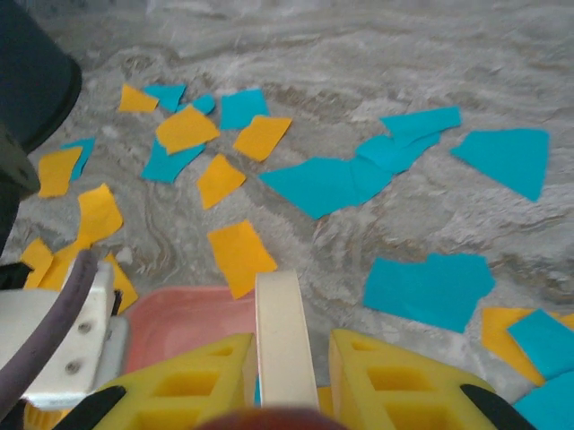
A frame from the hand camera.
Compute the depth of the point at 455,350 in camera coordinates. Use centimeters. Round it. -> Around 25 centimeters.
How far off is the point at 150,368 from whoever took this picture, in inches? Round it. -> I'd estimate 3 inches.
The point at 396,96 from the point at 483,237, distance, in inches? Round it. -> Best guess: 7 inches.
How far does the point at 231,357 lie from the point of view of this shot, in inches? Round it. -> It's roughly 3 inches from the lens.
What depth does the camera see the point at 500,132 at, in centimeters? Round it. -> Its depth is about 31 centimeters.
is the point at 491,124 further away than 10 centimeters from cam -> yes
